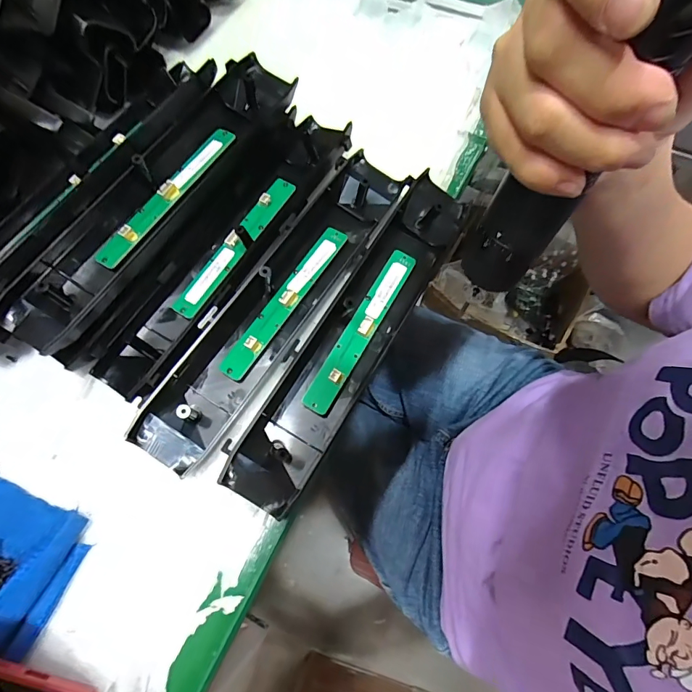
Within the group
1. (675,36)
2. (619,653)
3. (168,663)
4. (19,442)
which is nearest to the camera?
(675,36)

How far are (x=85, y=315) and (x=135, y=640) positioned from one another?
0.204 meters

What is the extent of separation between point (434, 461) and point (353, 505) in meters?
0.110

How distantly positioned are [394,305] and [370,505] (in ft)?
0.809

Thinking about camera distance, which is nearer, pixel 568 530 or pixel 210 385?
pixel 568 530

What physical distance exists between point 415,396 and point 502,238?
31.0 centimetres

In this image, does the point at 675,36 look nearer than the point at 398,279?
Yes

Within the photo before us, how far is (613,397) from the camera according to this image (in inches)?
11.04

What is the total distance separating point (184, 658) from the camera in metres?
0.243

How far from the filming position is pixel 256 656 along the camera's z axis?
89.8 centimetres

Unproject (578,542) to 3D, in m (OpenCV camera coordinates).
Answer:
(0.132, 0.112, 0.237)

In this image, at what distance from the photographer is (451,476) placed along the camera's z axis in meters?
0.408

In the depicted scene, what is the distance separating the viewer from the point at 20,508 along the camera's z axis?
268 mm

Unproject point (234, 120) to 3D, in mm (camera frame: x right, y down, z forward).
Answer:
(-89, -181, 334)

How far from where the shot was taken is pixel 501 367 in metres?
0.479

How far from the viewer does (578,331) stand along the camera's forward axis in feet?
3.413

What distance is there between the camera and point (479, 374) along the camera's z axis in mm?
479

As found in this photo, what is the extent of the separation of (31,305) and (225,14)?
0.373 metres

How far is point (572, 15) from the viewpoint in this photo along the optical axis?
0.403ft

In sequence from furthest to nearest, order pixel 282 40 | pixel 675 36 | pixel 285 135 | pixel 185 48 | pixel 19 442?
1. pixel 282 40
2. pixel 185 48
3. pixel 285 135
4. pixel 19 442
5. pixel 675 36

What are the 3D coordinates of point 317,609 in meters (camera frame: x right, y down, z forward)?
(-0.065, 0.597, 0.943)

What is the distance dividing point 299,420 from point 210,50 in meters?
0.404

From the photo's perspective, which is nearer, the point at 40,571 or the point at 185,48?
the point at 40,571
